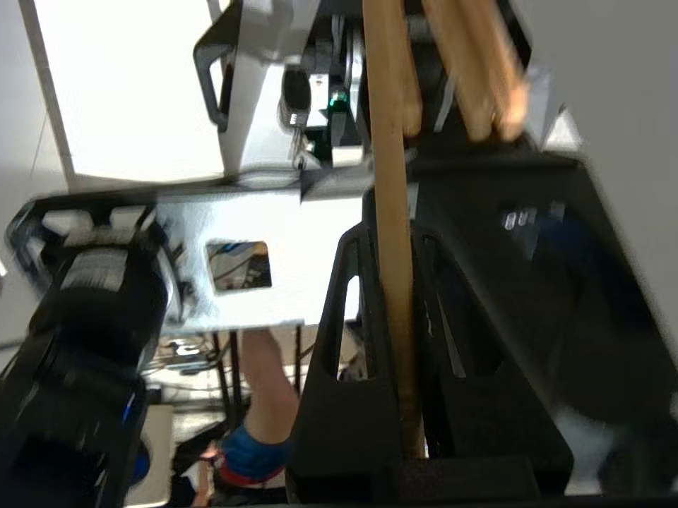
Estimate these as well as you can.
Is distance camera to pixel x=150, y=269 smaller than 21 inches? (yes/no)

Yes.

Quick one: depth of pixel x=63, y=284 in inches? Digits only.

13.0

Give the depth of pixel x=78, y=310 relative to the camera. Give it in inches. Digits only.

12.2

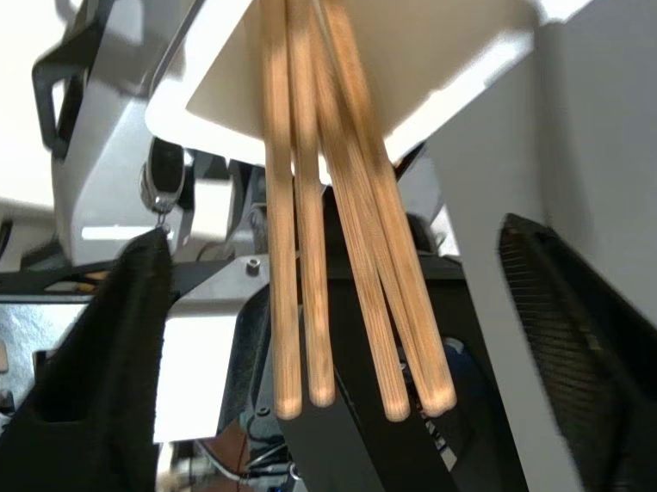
Is distance camera to pixel x=62, y=132 smaller than 51 inches? (yes/no)

Yes.

Quick one: depth of pixel x=27, y=116 in inches? Digits only.

35.0

Give the depth of pixel x=251, y=67 relative to the camera. Give it in inches. Digits only.

6.2

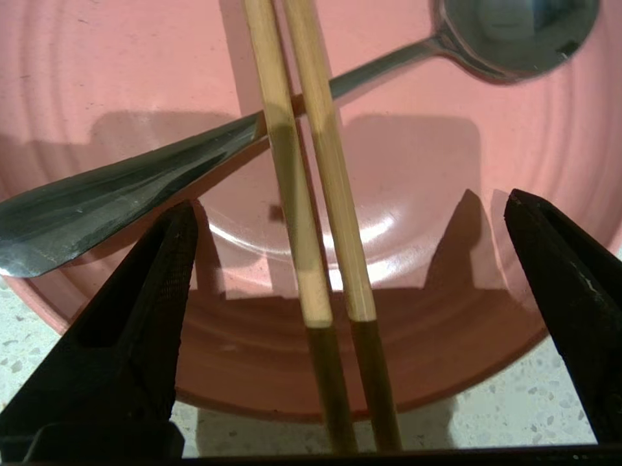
Is distance camera to pixel x=217, y=400 smaller than 6 inches? (yes/no)

Yes.

Quick one: depth of pixel x=62, y=216 in inches? Digits only.

4.0

Give the depth of pixel x=301, y=371 relative to the camera. Give it in inches. Digits only.

4.7

